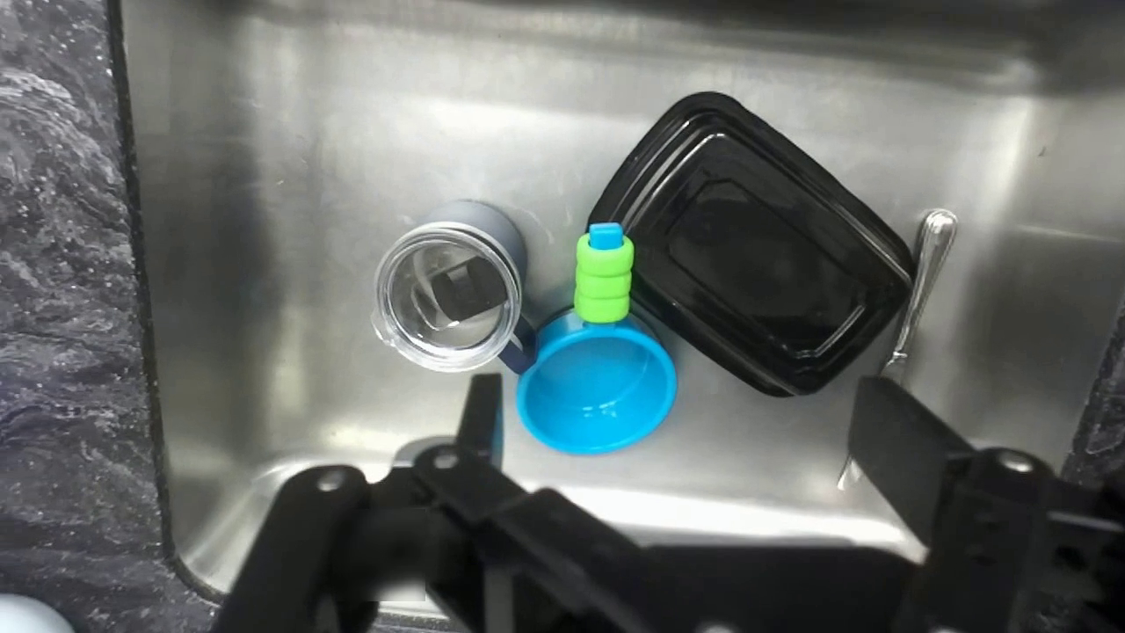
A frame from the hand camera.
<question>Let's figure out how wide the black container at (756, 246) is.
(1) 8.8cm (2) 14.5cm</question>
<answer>2</answer>
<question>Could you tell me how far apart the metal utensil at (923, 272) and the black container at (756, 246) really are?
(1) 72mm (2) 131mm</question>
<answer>2</answer>
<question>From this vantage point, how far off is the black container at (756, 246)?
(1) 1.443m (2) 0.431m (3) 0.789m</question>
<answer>2</answer>
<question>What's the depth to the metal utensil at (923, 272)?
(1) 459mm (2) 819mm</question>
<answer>1</answer>
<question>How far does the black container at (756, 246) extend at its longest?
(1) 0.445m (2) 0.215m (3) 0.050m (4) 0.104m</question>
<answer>2</answer>
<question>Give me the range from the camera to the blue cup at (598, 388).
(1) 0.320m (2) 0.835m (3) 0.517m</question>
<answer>3</answer>
